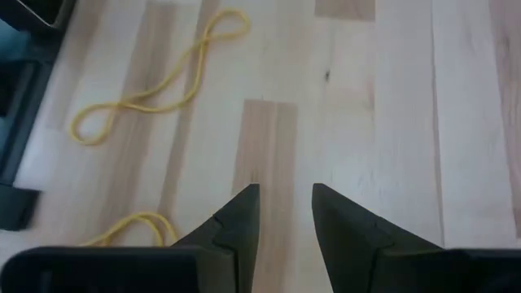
Q: Distance from the jaw tips to the figure-eight @ (x=190, y=97) along the approach axis? Write numbers in words.
A: Nine centimetres.
Q: need to line up on the figure-eight @ (x=190, y=97), how much each way
Write numbers in words.
A: Left six centimetres, then up two centimetres.
